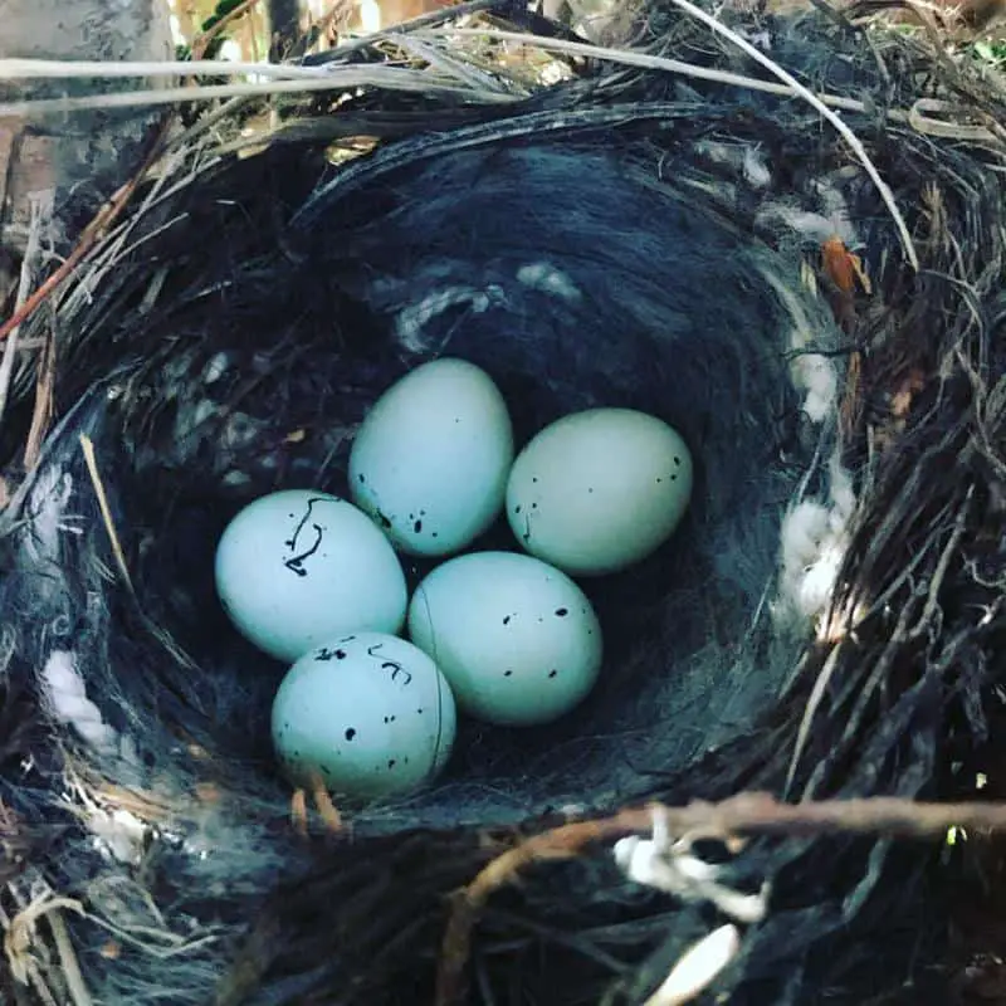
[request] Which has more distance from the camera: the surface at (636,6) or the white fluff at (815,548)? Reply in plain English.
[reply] In terms of distance to the camera, between the white fluff at (815,548) and the surface at (636,6) the larger belongs to the surface at (636,6).
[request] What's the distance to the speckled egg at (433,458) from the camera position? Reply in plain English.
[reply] Seen from the camera, the speckled egg at (433,458) lies at a depth of 174 millimetres.
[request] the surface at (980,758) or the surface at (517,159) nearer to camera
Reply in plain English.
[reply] Of the two, the surface at (980,758) and the surface at (517,159), the one nearest the camera is the surface at (980,758).
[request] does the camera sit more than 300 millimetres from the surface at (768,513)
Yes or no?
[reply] no
